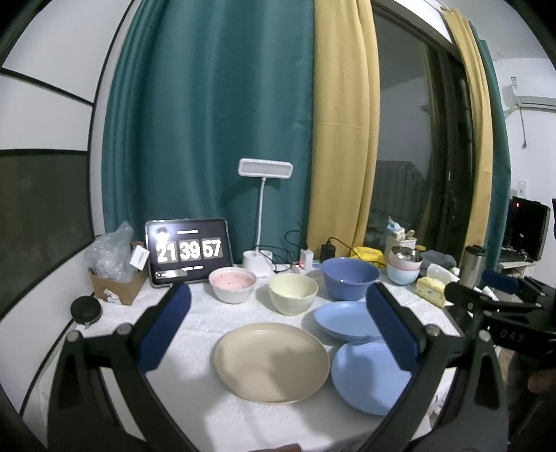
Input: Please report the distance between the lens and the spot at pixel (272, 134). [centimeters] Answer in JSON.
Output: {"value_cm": 60.8}
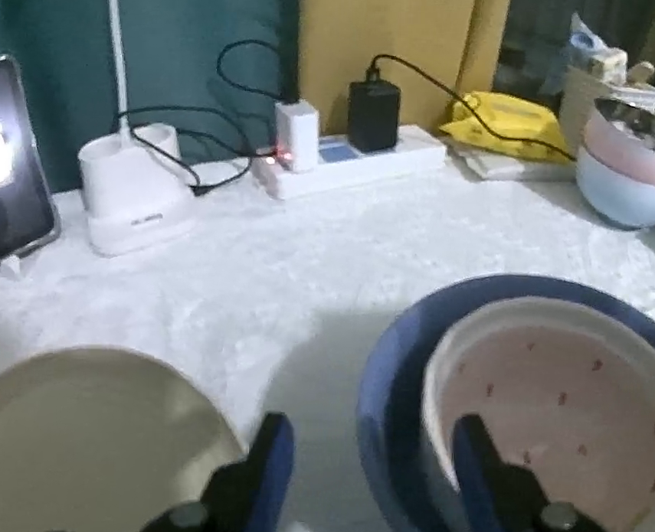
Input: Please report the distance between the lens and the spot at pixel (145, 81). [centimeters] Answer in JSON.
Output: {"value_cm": 39.2}
